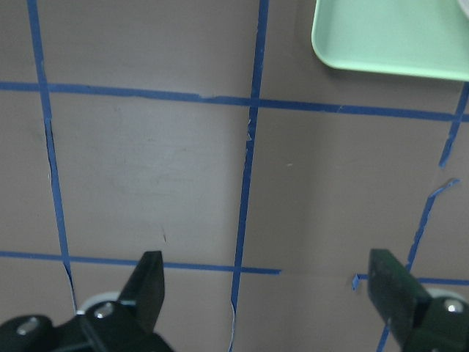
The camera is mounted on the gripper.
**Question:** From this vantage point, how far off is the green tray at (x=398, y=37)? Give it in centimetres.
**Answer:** In this image, the depth of the green tray is roughly 36.8 centimeters.

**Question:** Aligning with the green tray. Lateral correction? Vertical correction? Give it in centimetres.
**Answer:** The lateral and vertical move bringing the gripper in line with the green tray is 15.3 centimeters to the right and 14.1 centimeters up.

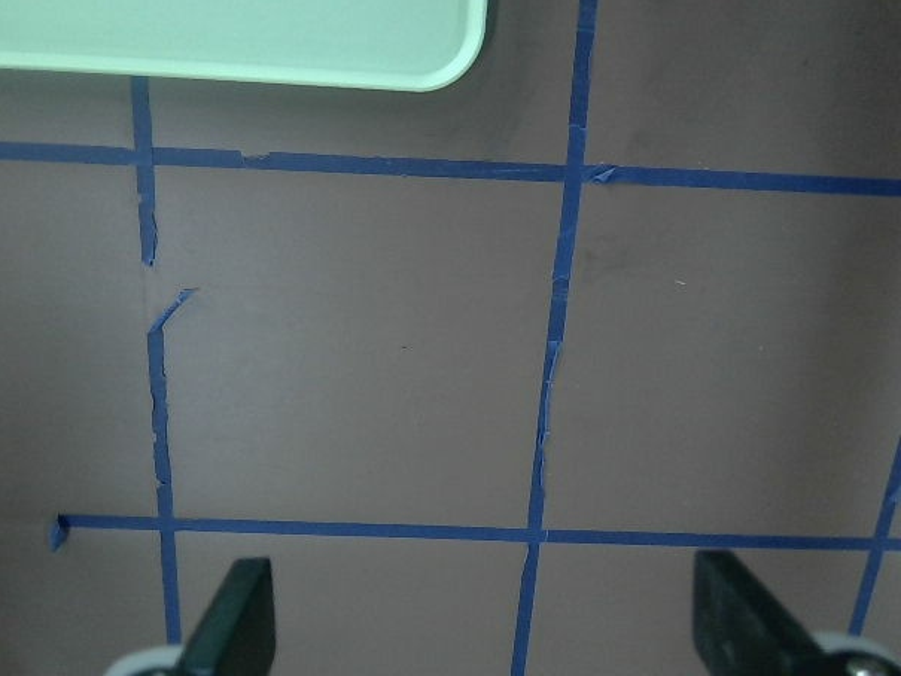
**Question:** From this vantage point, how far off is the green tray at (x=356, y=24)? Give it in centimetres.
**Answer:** In this image, the depth of the green tray is roughly 37.2 centimeters.

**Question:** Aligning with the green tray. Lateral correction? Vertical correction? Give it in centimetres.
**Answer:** The lateral and vertical move bringing the gripper in line with the green tray is 5.2 centimeters to the left and 19.4 centimeters up.

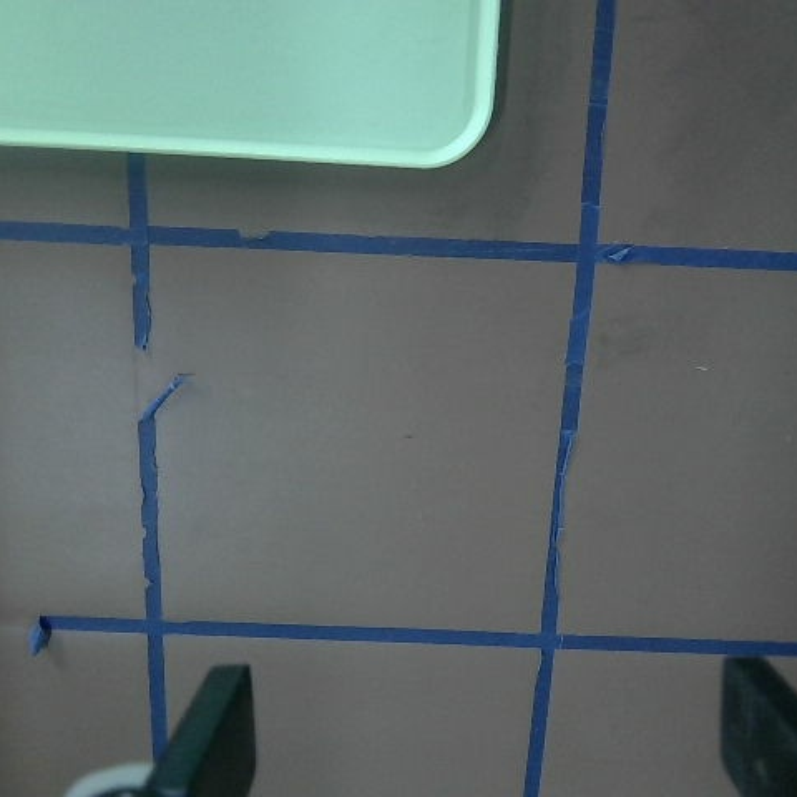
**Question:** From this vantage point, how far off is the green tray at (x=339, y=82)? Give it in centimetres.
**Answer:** In this image, the depth of the green tray is roughly 39.9 centimeters.

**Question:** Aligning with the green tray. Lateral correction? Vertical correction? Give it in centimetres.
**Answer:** The lateral and vertical move bringing the gripper in line with the green tray is 5.9 centimeters to the left and 19.7 centimeters up.

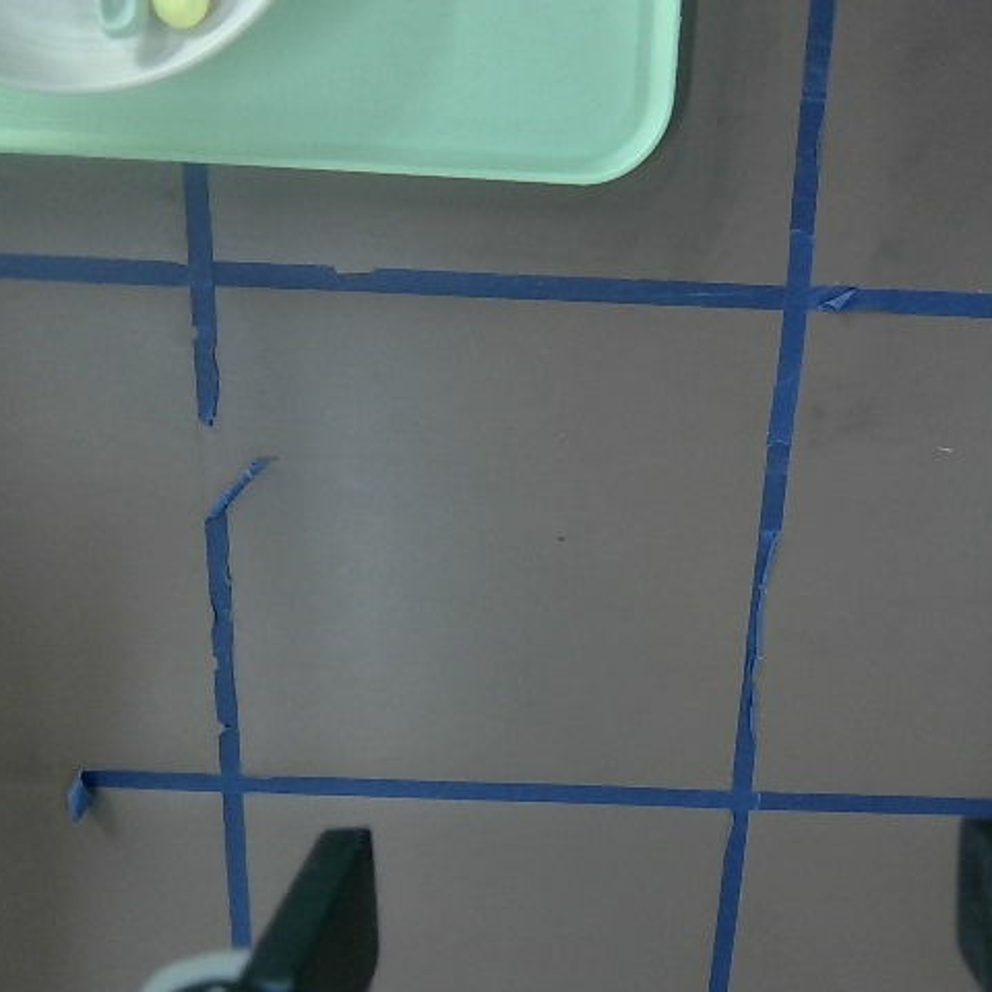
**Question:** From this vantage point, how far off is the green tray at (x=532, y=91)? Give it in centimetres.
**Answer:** In this image, the depth of the green tray is roughly 37.3 centimeters.

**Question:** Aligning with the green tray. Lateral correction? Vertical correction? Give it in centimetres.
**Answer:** The lateral and vertical move bringing the gripper in line with the green tray is 3.6 centimeters to the left and 19.3 centimeters up.

